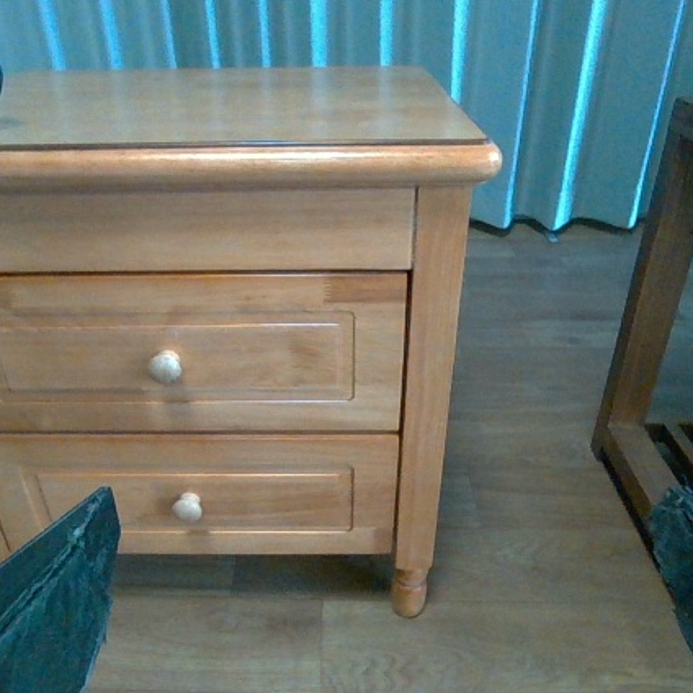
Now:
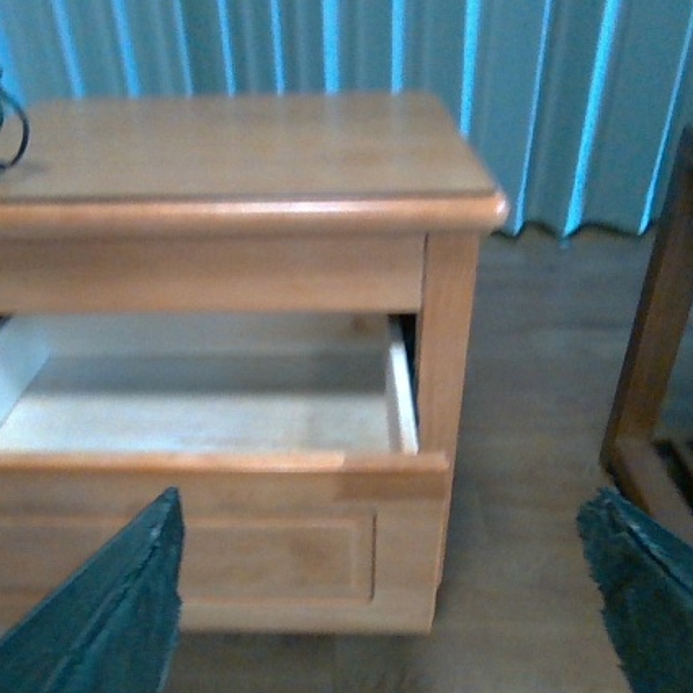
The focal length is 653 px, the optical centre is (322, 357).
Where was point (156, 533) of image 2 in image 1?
on the gripper
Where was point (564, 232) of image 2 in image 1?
[554, 228]
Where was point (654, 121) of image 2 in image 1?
[643, 114]
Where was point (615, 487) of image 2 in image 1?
[609, 473]
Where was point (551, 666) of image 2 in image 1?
[545, 650]
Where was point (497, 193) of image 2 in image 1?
[489, 144]
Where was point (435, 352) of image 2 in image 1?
[426, 311]
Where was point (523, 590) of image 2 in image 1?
[516, 575]
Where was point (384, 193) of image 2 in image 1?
[373, 142]
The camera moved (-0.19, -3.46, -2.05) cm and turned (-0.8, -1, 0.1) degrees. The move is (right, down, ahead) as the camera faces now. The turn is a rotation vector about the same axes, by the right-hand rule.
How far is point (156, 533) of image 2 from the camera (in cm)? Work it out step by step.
In image 1: it moves with the camera, so can't triangulate
Depth ≈ 8.7 cm
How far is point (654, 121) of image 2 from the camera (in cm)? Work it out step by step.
In image 1: (643, 114)
Lens distortion: small
Corrected for the turn = (643, 114) rotated by (0.8, 1, -0.1) degrees = (659, 101)
Parallax in y = 101 − 121 = -20 px
Pixels from centre = 101 − 357 = -256 px
Depth = (focal length × move down − pixels from centre × move ahead) ÷ parallax = (653 × (-3.46) − (-256) × (-2.05)) ÷ (-20) = (-2259.38 − 524.8) ÷ (-20) = -2784.18 ÷ (-20) = 139.2 cm
